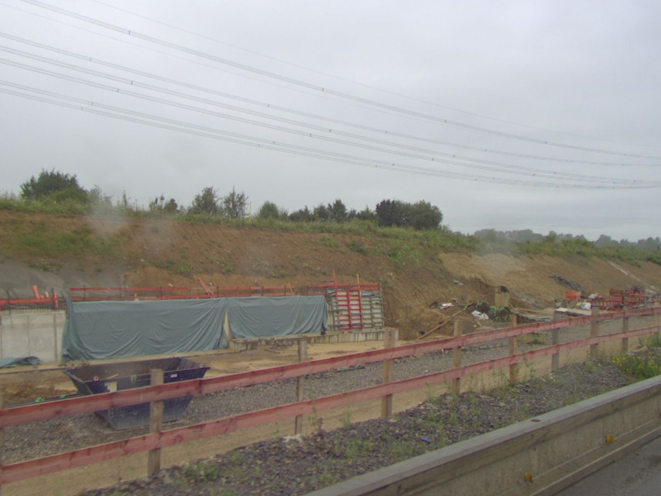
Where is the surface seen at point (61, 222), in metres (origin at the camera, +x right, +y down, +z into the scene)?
(-17.21, -1.64, 35.36)

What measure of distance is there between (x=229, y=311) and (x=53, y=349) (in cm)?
1115

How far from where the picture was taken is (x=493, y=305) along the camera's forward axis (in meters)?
50.4

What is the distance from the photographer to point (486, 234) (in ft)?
264

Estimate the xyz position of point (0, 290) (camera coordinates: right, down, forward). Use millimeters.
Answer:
(-16971, 2056, 27802)

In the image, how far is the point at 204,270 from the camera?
38.3 meters

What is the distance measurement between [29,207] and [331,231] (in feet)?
93.5

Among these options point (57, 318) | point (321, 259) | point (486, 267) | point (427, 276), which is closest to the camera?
point (57, 318)

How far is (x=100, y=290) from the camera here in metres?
31.4

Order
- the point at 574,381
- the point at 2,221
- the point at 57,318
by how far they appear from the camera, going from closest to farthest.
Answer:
1. the point at 574,381
2. the point at 57,318
3. the point at 2,221

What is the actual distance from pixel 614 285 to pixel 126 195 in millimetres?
65267

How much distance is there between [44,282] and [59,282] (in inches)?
34.8

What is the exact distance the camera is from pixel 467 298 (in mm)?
55274

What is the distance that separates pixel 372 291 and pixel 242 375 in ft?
75.9

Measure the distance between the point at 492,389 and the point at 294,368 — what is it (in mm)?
7711

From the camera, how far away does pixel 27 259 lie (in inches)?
1210

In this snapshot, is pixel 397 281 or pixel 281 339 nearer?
pixel 281 339

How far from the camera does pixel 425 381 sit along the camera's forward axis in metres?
23.3

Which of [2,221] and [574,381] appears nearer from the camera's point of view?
[574,381]

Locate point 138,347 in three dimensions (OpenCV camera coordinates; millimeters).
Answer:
(-10428, 5224, 30351)

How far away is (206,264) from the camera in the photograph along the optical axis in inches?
1540

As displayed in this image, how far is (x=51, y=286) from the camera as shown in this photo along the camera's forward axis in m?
29.8

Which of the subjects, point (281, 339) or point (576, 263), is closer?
point (281, 339)
